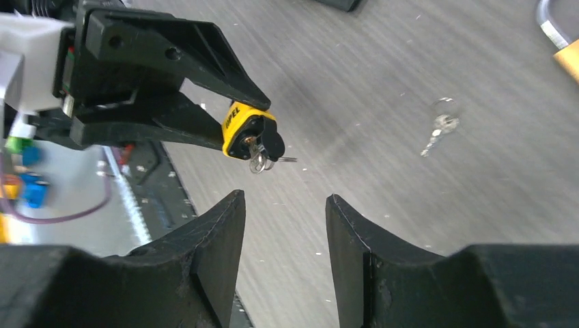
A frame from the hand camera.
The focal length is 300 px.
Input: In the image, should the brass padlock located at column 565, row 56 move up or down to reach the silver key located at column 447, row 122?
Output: down
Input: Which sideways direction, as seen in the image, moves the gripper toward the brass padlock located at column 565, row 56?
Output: right
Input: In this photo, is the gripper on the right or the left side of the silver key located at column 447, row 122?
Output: left
